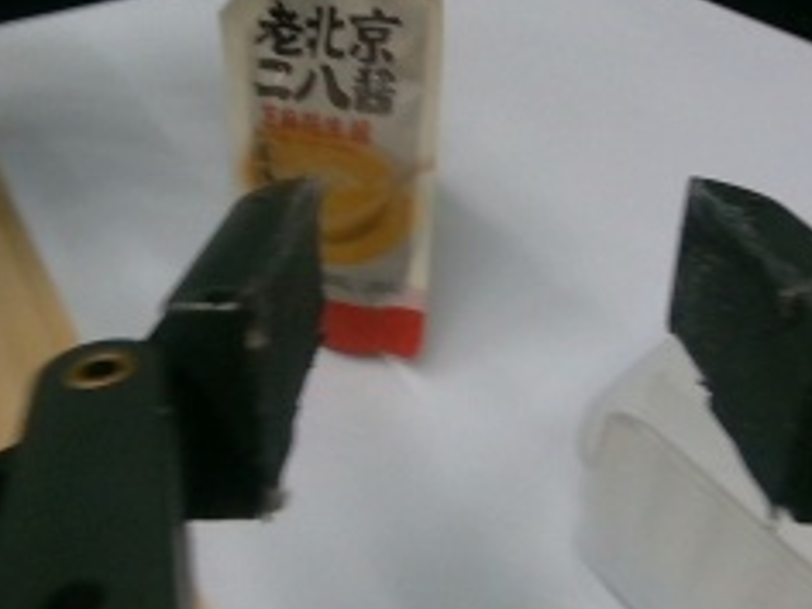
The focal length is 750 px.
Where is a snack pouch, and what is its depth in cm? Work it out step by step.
Pixel: (332, 43)
Edges: (232, 134), (435, 134)
Size in the image = 435 - 232 = 203 px
Real size ~ 7.3 cm
Distance = focal length * real size / size in the image = 750 * 7.3 / 203 = 27.0 cm
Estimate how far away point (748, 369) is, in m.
0.083
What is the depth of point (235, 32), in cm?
25.3
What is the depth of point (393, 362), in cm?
29.6
